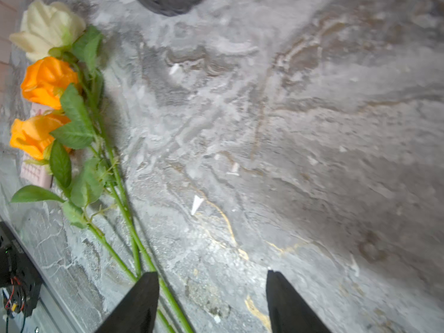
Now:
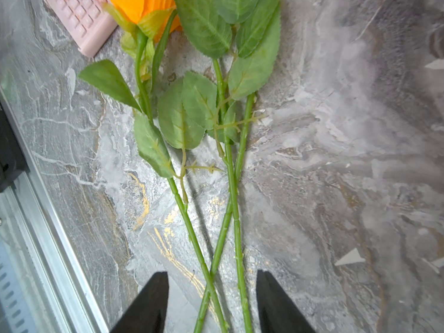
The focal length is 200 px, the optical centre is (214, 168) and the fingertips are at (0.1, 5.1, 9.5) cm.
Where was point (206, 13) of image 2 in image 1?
[72, 129]
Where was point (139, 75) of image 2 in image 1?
[59, 181]
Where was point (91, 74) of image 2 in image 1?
[18, 197]
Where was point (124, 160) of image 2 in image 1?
[79, 236]
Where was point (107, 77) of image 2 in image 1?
[28, 193]
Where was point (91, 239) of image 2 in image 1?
[82, 304]
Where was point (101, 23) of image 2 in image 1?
[42, 169]
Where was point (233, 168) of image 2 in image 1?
[118, 196]
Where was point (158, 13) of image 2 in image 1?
[48, 147]
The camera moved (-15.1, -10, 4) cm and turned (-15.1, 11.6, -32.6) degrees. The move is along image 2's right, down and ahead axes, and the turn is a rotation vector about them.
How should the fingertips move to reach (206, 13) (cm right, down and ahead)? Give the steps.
Same point in image 1: (72, 129)
Lens distortion: small
With the camera's turn undone = (72, 129) rotated by (15.1, -11.6, 32.6) degrees = (50, -57)
Disparity in x = 50 - 206 = -156 px
Pixels from centre = 50 - 214 = -164 px
Depth = (focal length * move right - pixels from centre * move ahead) / disparity = (200 * (-15.1) - (-164) * 4) / (-156) = (-3020 - (-656)) / (-156) = -2364 / (-156) = 15.2 cm
Right of the camera ≈ -0.5 cm
Down from the camera ≈ -11.1 cm
Offset = (right, down, depth) - fingertips = (-0.5, -11.1, 15.2) - (0.1, 5.1, 9.5) = (-0.6, -16.2, 5.7) cm
Would the fingertips close on that exact spot? no
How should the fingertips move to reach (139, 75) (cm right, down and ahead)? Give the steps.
Same point in image 1: (59, 181)
Lens distortion: small
With the camera's turn undone = (59, 181) rotated by (15.1, -11.6, 32.6) degrees = (5, 0)
Disparity in x = 5 - 139 = -134 px
Pixels from centre = 5 - 214 = -209 px
Depth = (focal length * move right - pixels from centre * move ahead) / disparity = (200 * (-15.1) - (-209) * 4) / (-134) = (-3020 - (-836)) / (-134) = -2184 / (-134) = 16.3 cm
Right of the camera ≈ -6.1 cm
Down from the camera ≈ -7.1 cm
Offset = (right, down, depth) - fingertips = (-6.1, -7.1, 16.3) - (0.1, 5.1, 9.5) = (-6.2, -12.2, 6.8) cm
Would the fingertips close on that exact spot? no
